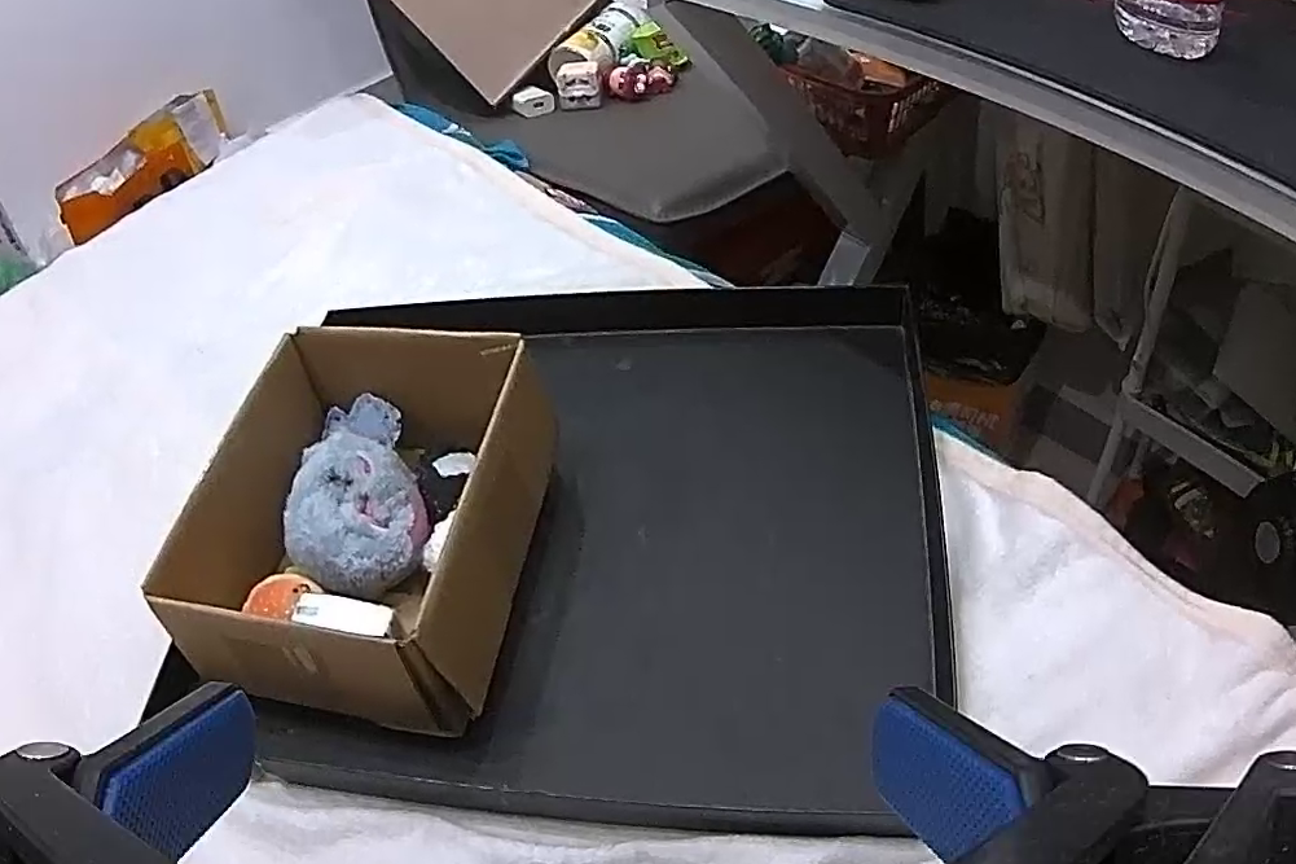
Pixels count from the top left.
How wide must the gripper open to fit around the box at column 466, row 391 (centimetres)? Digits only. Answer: 17.9
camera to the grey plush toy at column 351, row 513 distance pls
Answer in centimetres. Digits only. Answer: 50.6
